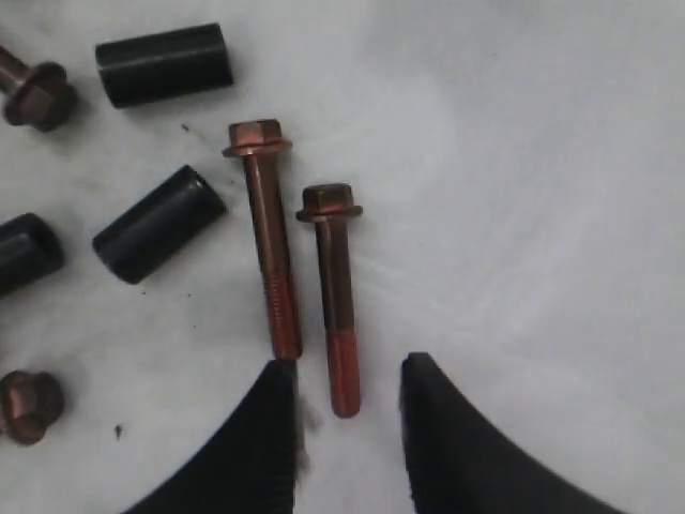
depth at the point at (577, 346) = 19.2 centimetres
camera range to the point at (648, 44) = 19.1 centimetres
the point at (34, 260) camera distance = 14.5 centimetres
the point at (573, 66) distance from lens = 18.6 centimetres
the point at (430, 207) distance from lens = 17.8 centimetres
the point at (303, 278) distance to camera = 17.1 centimetres
